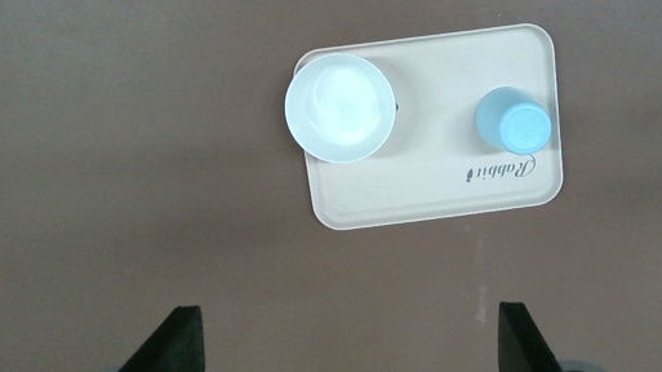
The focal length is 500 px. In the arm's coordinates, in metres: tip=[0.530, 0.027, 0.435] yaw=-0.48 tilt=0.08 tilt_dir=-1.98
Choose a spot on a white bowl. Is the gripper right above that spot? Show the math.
White bowl: at (340, 107)
Spot straight below the gripper: (373, 117)
Offset right in the picture ≈ -0.039 m
Offset up in the picture ≈ 0.012 m
Picture right, in the arm's axes = (cos(yaw), sin(yaw)) = (cos(-0.48), sin(-0.48)) = (0.887, -0.462)
Picture up, in the arm's axes = (-sin(yaw), cos(yaw)) = (0.462, 0.887)
Move = offset right × picture right + offset up × picture up = -0.039 × (0.887, -0.462) + 0.012 × (0.462, 0.887) = (-0.029, 0.029) m
Goal = tip + move = (0.530, 0.027) + (-0.029, 0.029) = (0.501, 0.056) m
Distance to move = √((-0.029)² + 0.029²) = 0.041 m
Lined up (within 0.02 m)? 0.041 ≥ 0.02, so no
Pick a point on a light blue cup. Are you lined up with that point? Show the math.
Light blue cup: at (511, 122)
Spot straight below the gripper: (373, 117)
Offset right in the picture ≈ 0.143 m
Offset up in the picture ≈ 0.003 m
Picture right, in the arm's axes = (cos(yaw), sin(yaw)) = (cos(-0.48), sin(-0.48)) = (0.887, -0.462)
Picture up, in the arm's axes = (-sin(yaw), cos(yaw)) = (0.462, 0.887)
Move = offset right × picture right + offset up × picture up = 0.143 × (0.887, -0.462) + 0.003 × (0.462, 0.887) = (0.128, -0.063) m
Goal = tip + move = (0.530, 0.027) + (0.128, -0.063) = (0.658, -0.036) m
Distance to move = √(0.128² + (-0.063)²) = 0.143 m
Lined up (within 0.02 m)? 0.143 ≥ 0.02, so no
